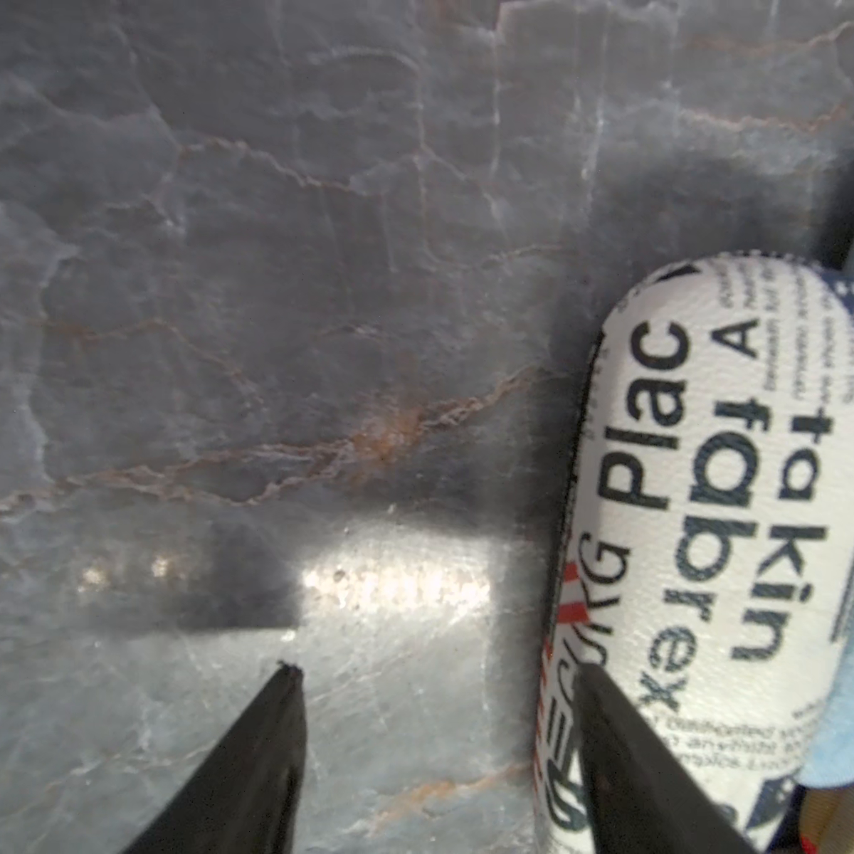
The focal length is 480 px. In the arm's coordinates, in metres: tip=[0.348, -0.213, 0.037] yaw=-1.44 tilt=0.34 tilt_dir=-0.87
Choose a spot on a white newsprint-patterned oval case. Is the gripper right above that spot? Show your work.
White newsprint-patterned oval case: pixel (717, 517)
Going straight down, the gripper lands at: (402, 620)
Error right in the picture ~ 0.051 m
Error up in the picture ~ 0.035 m
Picture right, in the arm's axes = (cos(yaw), sin(yaw)) = (cos(-1.44), sin(-1.44)) = (0.130, -0.991)
Picture up, in the arm's axes = (-sin(yaw), cos(yaw)) = (0.991, 0.130)
Move = error right * picture right + error up * picture up = 0.051 * (0.130, -0.991) + 0.035 * (0.991, 0.130) = (0.041, -0.046) m
New position = tip + move = (0.348, -0.213) + (0.041, -0.046) = (0.389, -0.259) m
Distance to move = sqrt(0.041**2 + (-0.046)**2) = 0.062 m
Lined up (within 0.02 m)? 0.062 >= 0.02, so no
